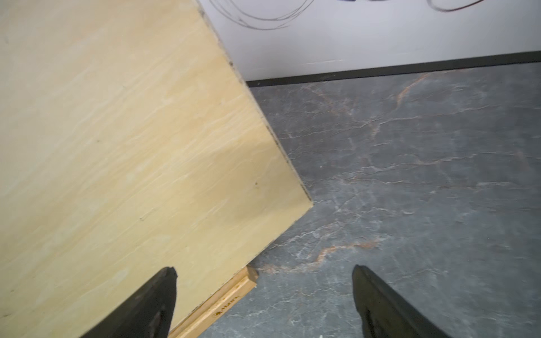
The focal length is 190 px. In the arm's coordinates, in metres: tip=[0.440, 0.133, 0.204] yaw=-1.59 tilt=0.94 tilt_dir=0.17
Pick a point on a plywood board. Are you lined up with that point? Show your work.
Plywood board: at (149, 177)
Spot straight below the gripper: (301, 271)
Error right in the image ~ -0.094 m
Error up in the image ~ 0.061 m
Image right, in the arm's axes = (cos(yaw), sin(yaw)) = (cos(-1.59), sin(-1.59)) = (-0.019, -1.000)
Image up, in the arm's axes = (-sin(yaw), cos(yaw)) = (1.000, -0.019)
Move = error right * image right + error up * image up = -0.094 * (-0.019, -1.000) + 0.061 * (1.000, -0.019) = (0.063, 0.093) m
Goal = tip + move = (0.440, 0.133) + (0.063, 0.093) = (0.503, 0.226) m
Distance to move = sqrt(0.063**2 + 0.093**2) = 0.112 m
Lined up (within 0.02 m)? 0.112 >= 0.02, so no
